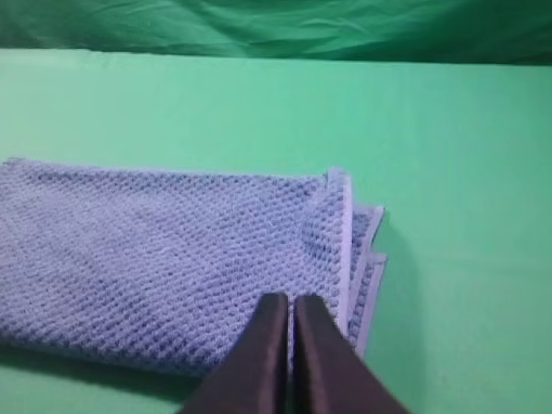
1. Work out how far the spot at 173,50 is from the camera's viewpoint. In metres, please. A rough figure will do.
0.84 m
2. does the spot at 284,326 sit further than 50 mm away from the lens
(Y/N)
Y
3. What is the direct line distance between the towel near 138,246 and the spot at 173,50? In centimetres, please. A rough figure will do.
49 cm
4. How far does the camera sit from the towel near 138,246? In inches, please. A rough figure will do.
17 in
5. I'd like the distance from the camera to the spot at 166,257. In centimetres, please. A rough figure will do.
43 cm
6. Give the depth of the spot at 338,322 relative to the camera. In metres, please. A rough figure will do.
0.34 m
